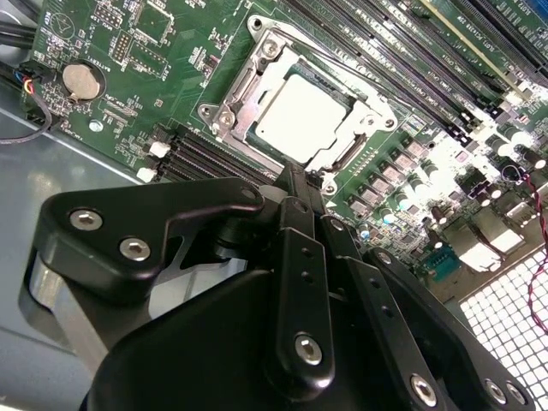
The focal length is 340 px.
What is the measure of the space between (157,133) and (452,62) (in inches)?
6.52

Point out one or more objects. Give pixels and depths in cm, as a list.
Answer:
- cpu cover (364, 103): 19.1 cm

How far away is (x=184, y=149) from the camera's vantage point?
210 mm

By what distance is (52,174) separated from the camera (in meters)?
0.21

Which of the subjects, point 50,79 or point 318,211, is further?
point 50,79

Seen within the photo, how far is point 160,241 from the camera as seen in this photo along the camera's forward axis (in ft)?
0.25

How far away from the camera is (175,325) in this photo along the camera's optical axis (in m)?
0.07

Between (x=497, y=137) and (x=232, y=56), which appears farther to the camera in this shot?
(x=497, y=137)

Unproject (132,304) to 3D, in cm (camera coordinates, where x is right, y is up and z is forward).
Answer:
(-3.0, -2.1, 7.1)

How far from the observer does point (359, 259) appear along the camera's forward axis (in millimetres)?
110

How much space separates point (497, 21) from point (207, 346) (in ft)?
0.66

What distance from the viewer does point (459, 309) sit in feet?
0.76

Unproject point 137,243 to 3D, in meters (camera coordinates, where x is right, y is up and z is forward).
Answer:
(-0.029, -0.009, 0.073)

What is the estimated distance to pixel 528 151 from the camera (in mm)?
209

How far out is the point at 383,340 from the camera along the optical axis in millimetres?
73

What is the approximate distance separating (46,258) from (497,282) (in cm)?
24.7

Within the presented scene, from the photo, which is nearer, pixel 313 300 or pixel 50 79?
pixel 313 300

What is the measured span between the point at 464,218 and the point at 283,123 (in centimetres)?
14.6
